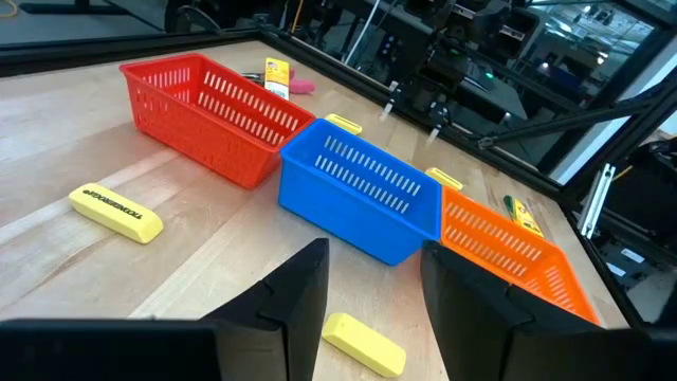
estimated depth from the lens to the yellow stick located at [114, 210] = 0.23 m.
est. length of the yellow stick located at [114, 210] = 0.06 m.
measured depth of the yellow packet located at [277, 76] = 0.54 m.
